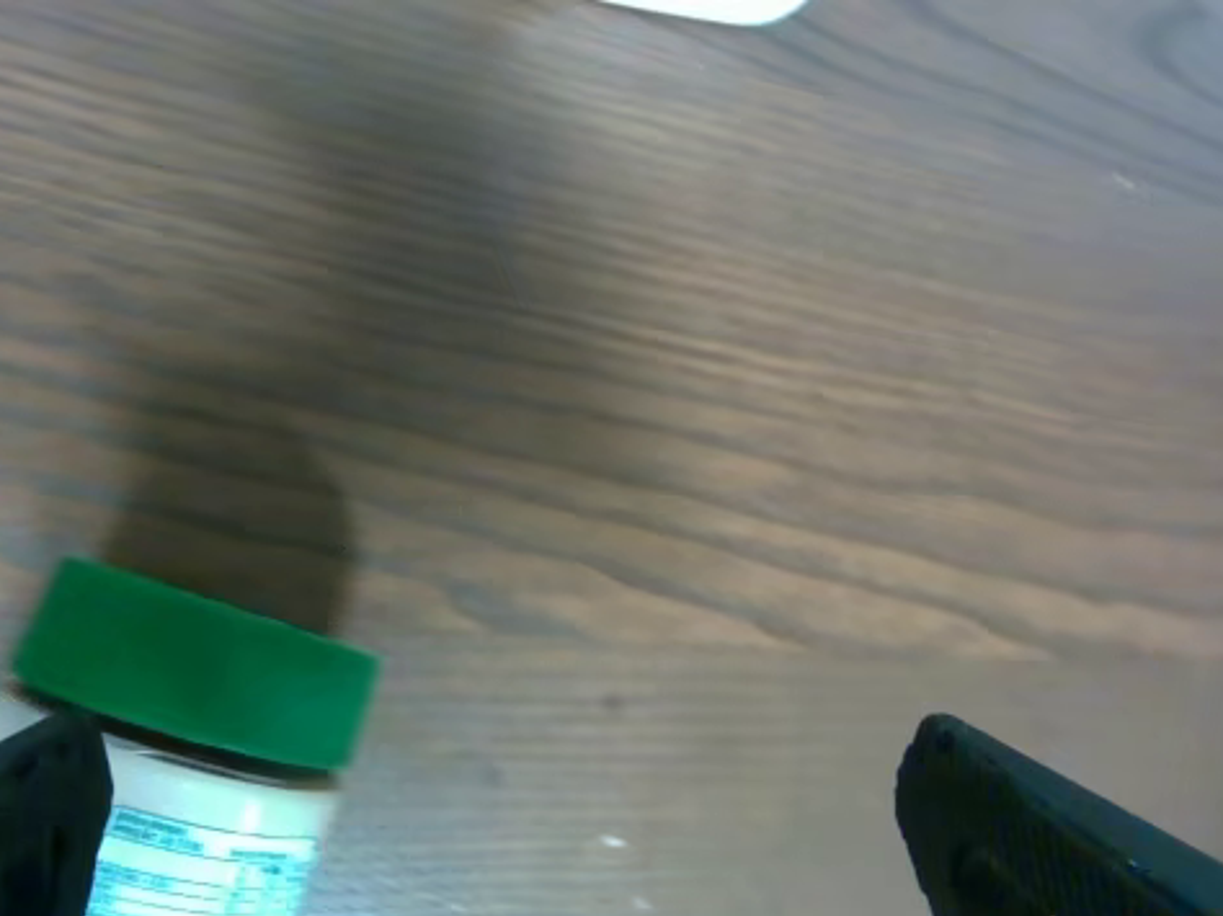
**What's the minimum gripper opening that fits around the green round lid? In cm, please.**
approx. 2.3 cm

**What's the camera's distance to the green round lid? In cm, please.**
approx. 13.7 cm

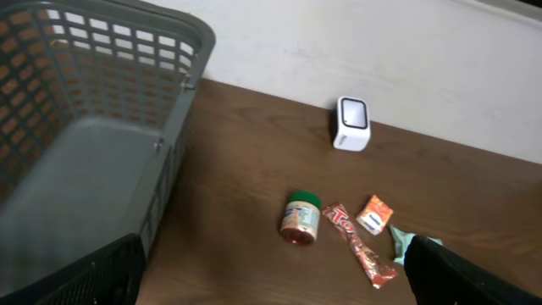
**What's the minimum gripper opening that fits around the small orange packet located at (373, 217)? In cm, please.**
approx. 5.3 cm

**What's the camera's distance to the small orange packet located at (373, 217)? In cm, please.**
approx. 57.0 cm

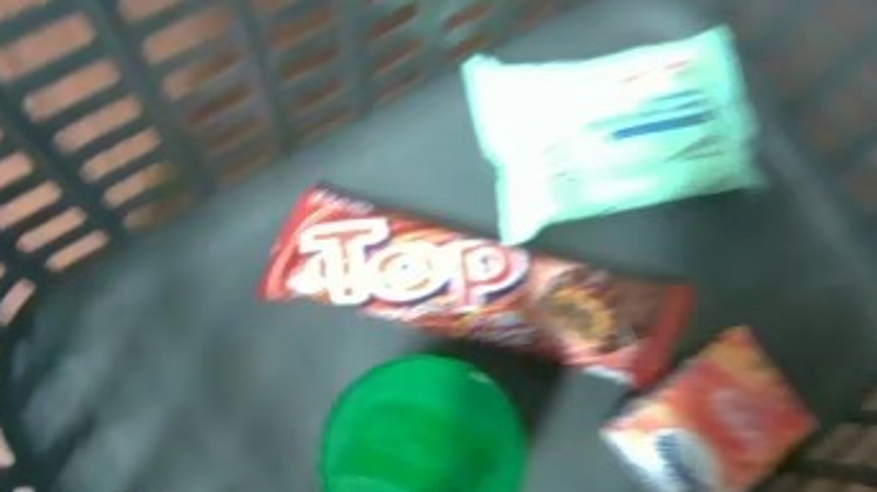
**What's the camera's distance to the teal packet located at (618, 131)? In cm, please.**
approx. 37.9 cm

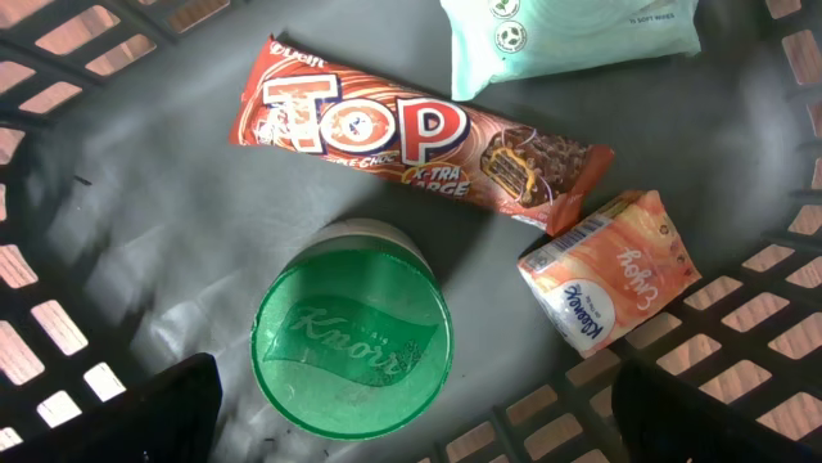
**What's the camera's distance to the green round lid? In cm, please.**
approx. 13.5 cm

